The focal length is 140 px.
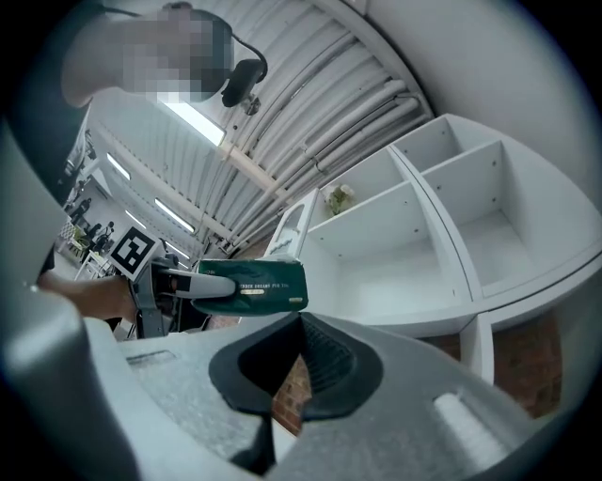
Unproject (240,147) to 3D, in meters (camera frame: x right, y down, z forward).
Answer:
(-0.852, -1.283, 1.687)

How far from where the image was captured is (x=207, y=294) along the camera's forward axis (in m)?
0.15

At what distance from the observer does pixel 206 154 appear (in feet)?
6.12

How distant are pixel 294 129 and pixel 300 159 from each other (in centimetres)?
50.2

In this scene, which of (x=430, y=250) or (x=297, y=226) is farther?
(x=297, y=226)

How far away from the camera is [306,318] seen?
0.10 metres

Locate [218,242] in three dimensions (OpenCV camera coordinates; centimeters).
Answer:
(-233.8, 10.8, 368.0)

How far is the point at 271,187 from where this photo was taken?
1625mm

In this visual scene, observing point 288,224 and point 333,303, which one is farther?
point 288,224

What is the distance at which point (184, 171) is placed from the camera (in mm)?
2228

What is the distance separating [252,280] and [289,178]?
1.50 meters

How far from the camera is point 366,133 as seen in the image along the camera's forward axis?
0.93m

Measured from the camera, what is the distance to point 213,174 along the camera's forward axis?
7.111ft

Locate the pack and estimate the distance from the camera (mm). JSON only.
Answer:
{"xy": [249, 286], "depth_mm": 182}

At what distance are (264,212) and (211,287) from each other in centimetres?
194.3

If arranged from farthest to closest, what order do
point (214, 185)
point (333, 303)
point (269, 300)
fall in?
1. point (214, 185)
2. point (333, 303)
3. point (269, 300)

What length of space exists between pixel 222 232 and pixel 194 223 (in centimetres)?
121.5

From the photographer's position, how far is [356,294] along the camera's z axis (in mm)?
505
